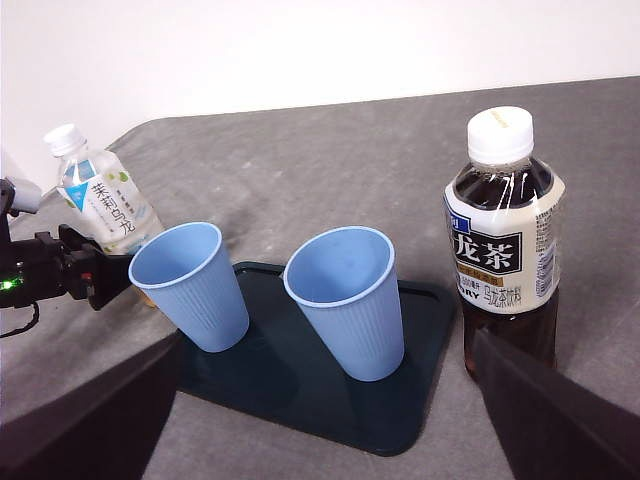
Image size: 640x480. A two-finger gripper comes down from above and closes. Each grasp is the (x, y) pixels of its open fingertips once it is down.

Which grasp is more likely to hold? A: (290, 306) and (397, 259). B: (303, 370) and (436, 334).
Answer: A

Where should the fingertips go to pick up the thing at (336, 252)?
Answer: [[291, 309], [403, 269]]

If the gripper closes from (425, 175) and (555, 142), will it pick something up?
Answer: Yes

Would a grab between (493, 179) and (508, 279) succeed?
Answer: No

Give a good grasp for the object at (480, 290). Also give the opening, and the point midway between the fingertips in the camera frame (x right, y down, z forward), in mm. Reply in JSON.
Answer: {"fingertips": [[425, 183], [589, 172]], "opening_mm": 78, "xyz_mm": [90, -31, 232]}

